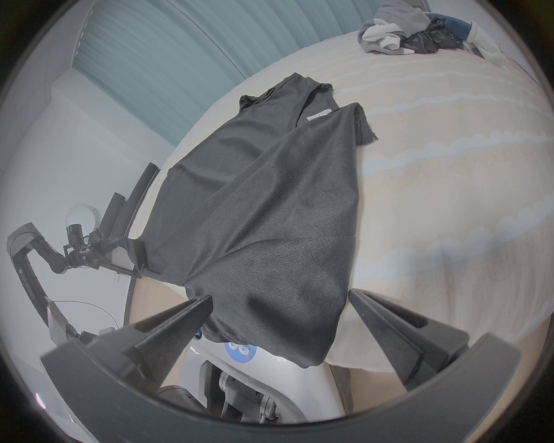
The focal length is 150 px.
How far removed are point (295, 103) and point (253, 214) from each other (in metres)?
0.194

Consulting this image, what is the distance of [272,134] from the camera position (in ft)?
0.608

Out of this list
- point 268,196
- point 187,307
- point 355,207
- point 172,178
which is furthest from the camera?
point 172,178

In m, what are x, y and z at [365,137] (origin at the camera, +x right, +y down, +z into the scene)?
(0.079, -0.075, 0.111)

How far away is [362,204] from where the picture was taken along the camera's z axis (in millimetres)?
97

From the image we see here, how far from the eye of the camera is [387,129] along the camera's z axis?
10.7 centimetres

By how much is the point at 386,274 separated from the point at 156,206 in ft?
1.881

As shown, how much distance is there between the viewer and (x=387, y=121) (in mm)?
110

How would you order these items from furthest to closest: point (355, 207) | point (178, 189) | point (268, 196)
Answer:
point (178, 189), point (268, 196), point (355, 207)

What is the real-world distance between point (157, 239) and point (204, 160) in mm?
202

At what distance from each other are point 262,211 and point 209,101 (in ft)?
6.504

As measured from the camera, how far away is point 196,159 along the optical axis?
34.6 centimetres

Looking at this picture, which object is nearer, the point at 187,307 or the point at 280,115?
the point at 187,307

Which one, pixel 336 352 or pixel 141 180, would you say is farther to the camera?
pixel 141 180

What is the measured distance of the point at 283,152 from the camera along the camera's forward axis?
131 mm

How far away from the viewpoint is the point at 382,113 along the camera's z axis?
0.117 meters

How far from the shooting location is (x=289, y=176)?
0.127 meters

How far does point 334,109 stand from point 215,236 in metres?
0.199

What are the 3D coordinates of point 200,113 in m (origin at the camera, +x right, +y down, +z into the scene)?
(-0.949, -1.354, 1.486)

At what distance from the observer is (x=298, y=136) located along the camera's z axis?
129 millimetres

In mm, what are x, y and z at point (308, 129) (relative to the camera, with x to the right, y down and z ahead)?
(30, -87, 126)

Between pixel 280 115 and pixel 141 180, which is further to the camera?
pixel 141 180

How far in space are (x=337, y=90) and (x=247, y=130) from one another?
165mm
